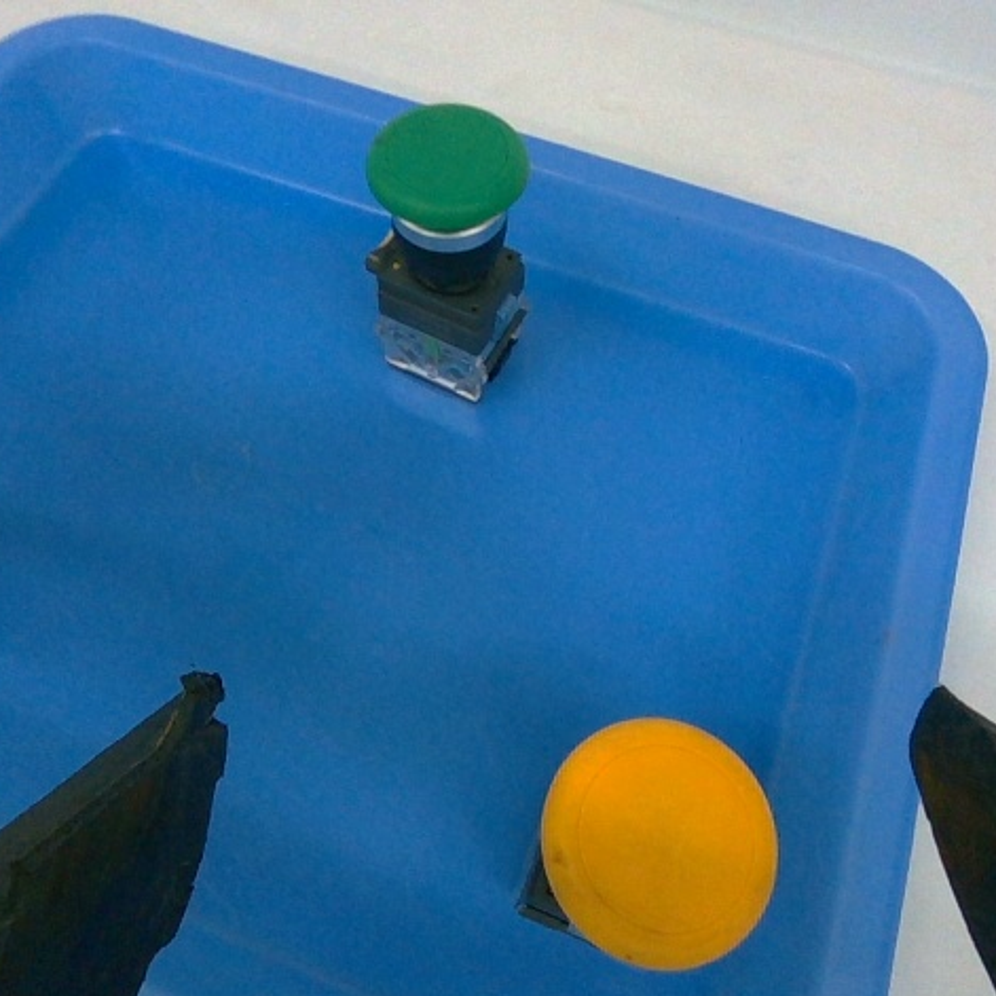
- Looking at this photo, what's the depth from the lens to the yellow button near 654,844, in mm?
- 140 millimetres.
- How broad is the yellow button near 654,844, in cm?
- 4.1 centimetres.
